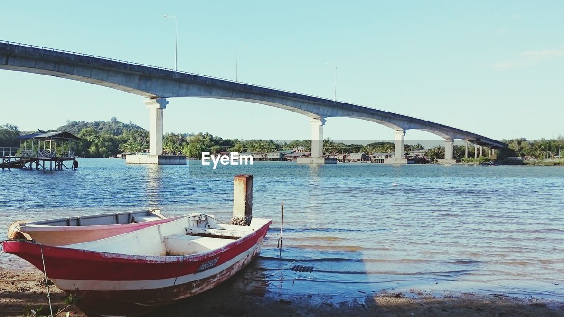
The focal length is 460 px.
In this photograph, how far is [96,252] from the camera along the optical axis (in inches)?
202

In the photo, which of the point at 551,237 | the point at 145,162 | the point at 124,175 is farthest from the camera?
the point at 145,162

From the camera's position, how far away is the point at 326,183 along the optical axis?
38.7 m

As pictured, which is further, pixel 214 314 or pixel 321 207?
pixel 321 207

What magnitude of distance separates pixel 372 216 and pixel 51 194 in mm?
17583

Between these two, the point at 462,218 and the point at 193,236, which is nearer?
the point at 193,236

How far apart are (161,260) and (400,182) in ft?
128

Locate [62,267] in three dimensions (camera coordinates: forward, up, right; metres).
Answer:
(5.12, -1.23, -2.47)

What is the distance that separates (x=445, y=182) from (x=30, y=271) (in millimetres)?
41203

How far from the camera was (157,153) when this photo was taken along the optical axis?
219ft

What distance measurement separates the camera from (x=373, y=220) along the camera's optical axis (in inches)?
660

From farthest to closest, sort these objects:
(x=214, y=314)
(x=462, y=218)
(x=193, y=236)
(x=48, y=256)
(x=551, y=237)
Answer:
(x=462, y=218) → (x=551, y=237) → (x=193, y=236) → (x=214, y=314) → (x=48, y=256)

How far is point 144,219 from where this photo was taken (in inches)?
384

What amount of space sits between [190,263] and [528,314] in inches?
195

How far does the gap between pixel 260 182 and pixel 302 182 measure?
170 inches

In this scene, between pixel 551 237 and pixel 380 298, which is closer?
pixel 380 298

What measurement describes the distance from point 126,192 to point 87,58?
84.1ft

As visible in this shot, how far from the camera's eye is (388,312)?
6739mm

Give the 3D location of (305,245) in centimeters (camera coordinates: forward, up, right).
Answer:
(1181, -225, 62)

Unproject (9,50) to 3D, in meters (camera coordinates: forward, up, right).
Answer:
(41.02, 9.74, -24.56)

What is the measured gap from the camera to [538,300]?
7396mm

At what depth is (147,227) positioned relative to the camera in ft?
24.7

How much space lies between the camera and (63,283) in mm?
5320
